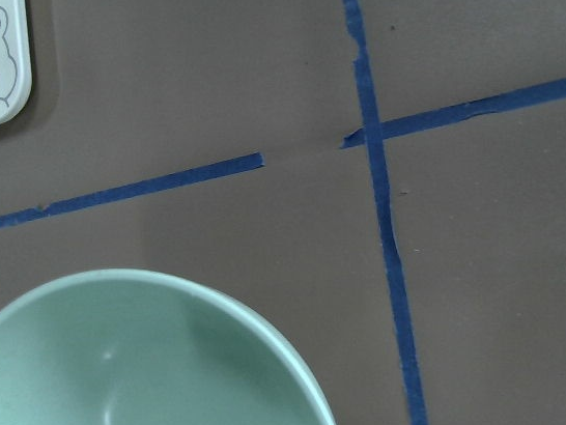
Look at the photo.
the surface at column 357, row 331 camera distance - 27.8 centimetres
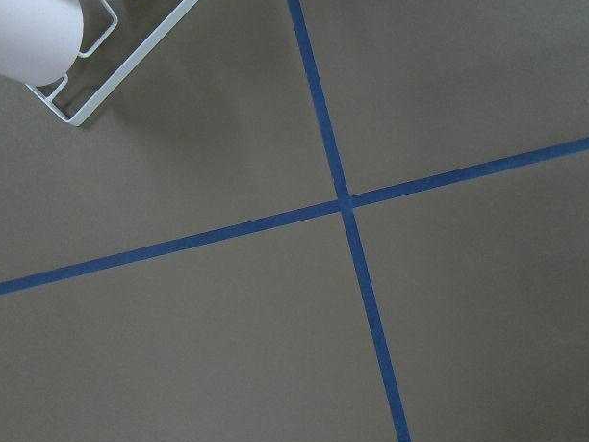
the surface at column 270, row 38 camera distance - 37.2 centimetres
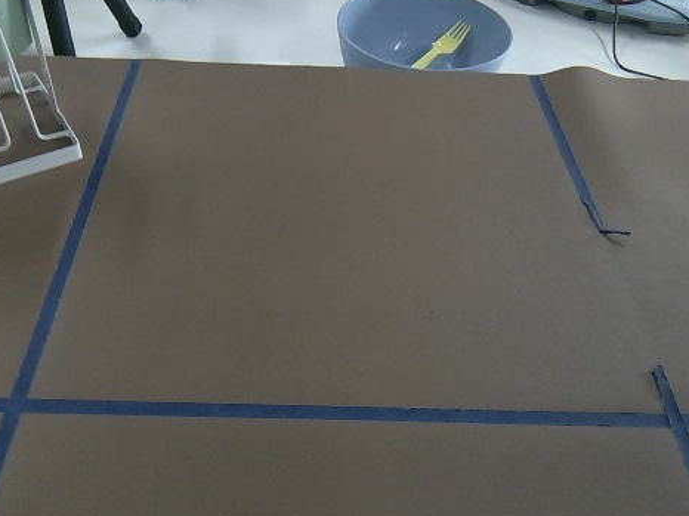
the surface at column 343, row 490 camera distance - 38.1 centimetres
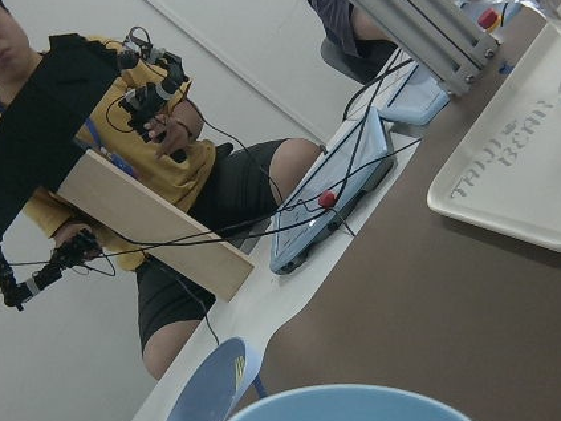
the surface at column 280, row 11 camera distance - 245.2 centimetres
